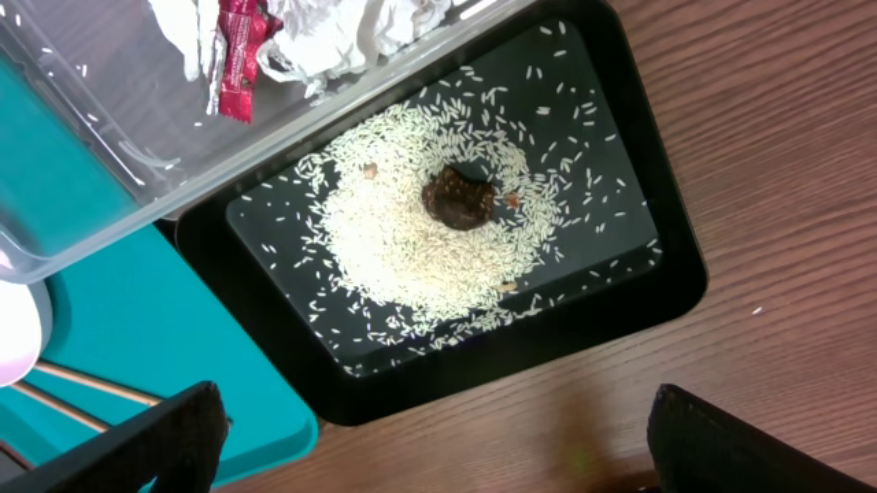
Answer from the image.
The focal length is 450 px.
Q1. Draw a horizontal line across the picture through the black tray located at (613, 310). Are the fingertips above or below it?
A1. Below

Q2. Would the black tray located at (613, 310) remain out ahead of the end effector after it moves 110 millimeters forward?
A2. Yep

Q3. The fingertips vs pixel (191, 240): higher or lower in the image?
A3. Lower

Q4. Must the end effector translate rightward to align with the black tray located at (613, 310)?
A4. Yep

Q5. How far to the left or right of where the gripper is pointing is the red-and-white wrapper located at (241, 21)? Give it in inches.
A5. Left by 3.7 inches

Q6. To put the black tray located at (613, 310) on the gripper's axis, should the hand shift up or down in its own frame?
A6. Down

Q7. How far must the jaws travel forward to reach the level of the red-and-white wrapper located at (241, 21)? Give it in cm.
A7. 16.7 centimeters

